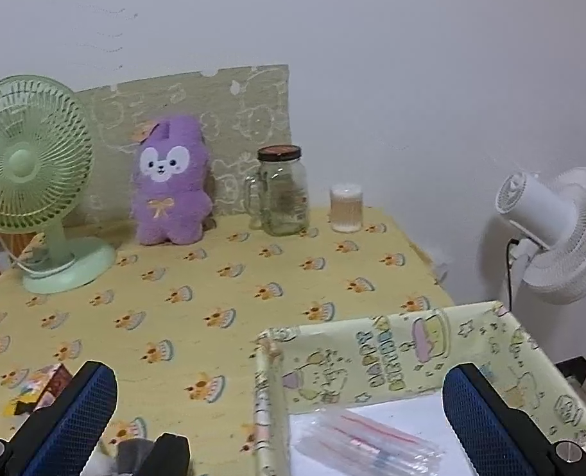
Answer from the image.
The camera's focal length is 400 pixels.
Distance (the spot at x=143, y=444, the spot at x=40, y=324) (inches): 12.0
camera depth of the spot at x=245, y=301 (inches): 19.2
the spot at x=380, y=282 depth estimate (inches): 20.2
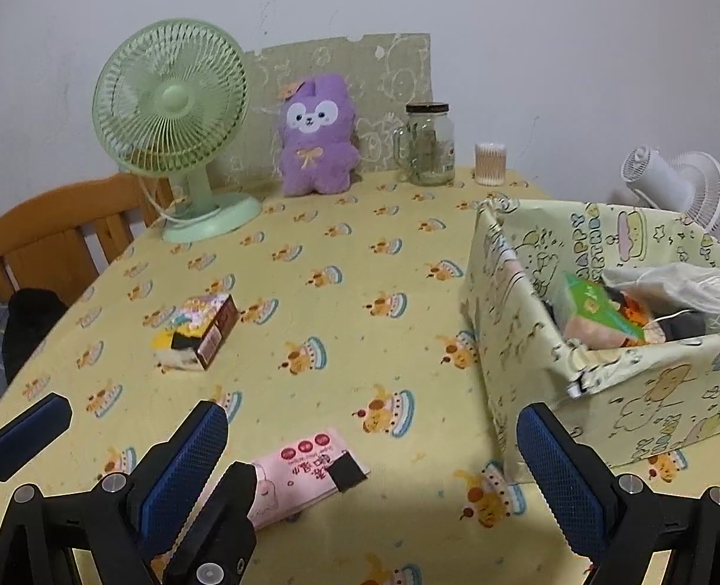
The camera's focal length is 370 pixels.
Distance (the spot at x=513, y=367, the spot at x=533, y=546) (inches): 3.7
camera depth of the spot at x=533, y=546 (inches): 5.1
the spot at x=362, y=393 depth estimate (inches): 9.3
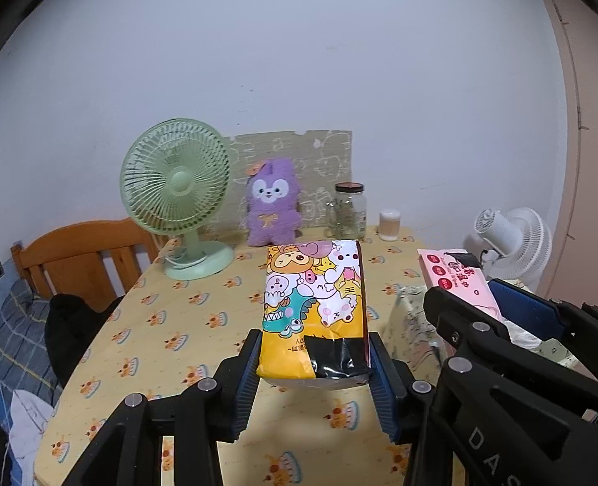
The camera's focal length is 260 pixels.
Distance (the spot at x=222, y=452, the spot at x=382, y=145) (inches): 29.7
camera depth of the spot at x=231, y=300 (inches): 17.1
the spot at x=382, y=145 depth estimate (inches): 26.3
